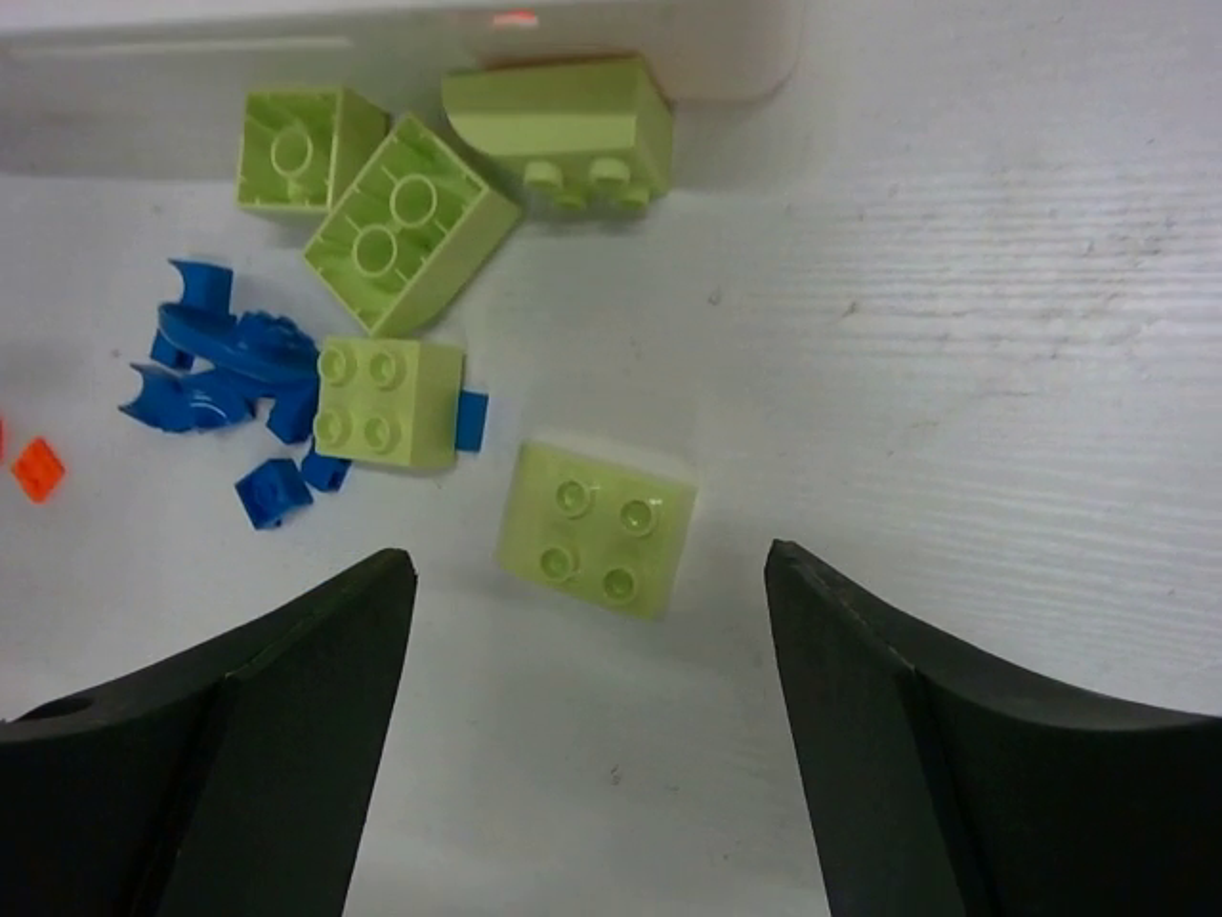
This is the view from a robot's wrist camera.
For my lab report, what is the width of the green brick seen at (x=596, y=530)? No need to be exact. 0.04 m
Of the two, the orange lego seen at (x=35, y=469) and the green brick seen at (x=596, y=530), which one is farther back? The orange lego
